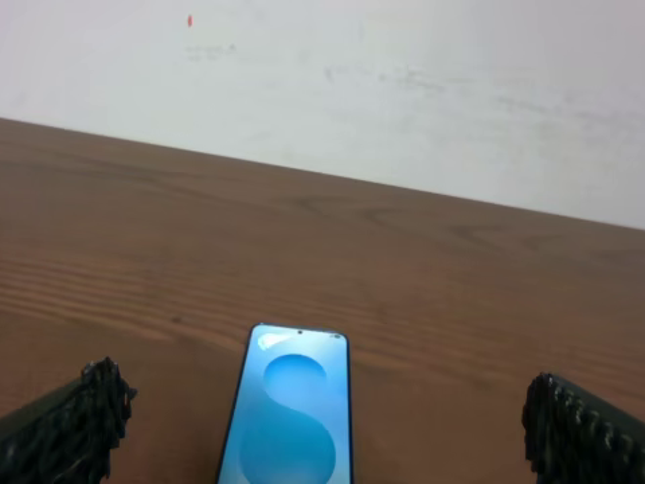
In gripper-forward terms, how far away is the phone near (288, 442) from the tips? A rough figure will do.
Still 10 cm.
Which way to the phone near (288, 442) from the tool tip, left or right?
Left, as far as I can tell.
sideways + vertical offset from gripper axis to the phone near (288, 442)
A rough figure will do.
Go 2 cm to the left and 14 cm down.
